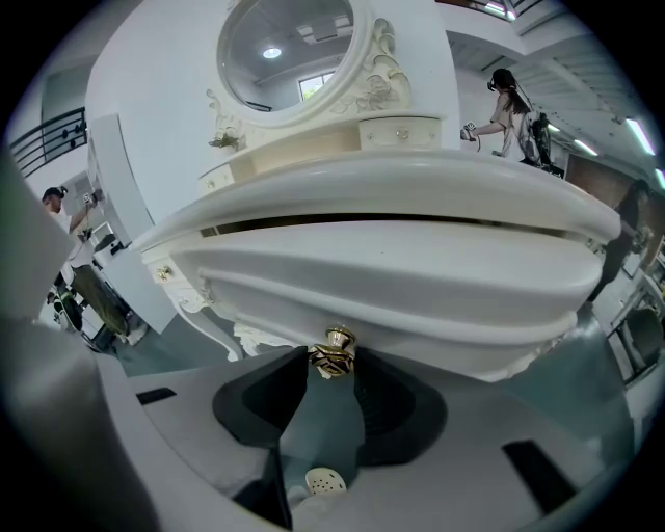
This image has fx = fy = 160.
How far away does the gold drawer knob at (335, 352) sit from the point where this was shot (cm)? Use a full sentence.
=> The gold drawer knob at (335, 352) lies at roughly 8.8 cm from the camera.
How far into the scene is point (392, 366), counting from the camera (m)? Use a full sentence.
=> The distance from the camera to point (392, 366) is 0.068 m.
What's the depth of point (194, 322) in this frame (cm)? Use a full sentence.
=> The estimated depth of point (194, 322) from the camera is 48.1 cm.
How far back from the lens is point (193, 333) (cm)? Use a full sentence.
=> Point (193, 333) lies at roughly 81.9 cm from the camera.
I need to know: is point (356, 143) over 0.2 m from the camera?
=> yes
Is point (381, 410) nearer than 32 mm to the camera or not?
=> no
